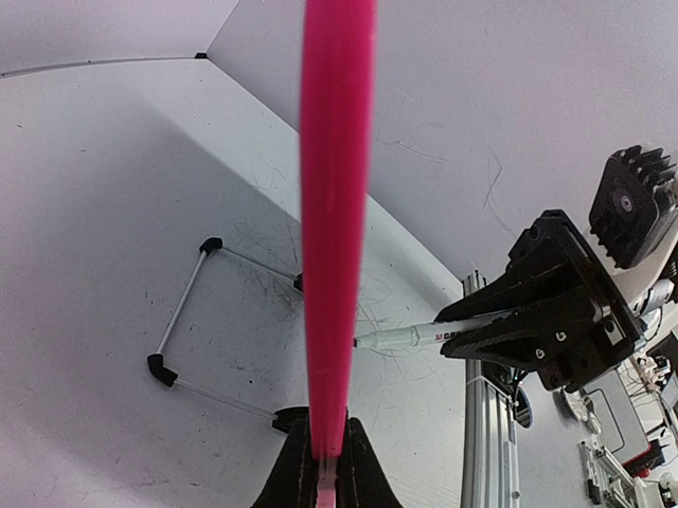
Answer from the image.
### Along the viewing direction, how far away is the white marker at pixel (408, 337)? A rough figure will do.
0.15 m

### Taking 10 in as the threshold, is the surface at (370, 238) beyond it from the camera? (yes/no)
yes

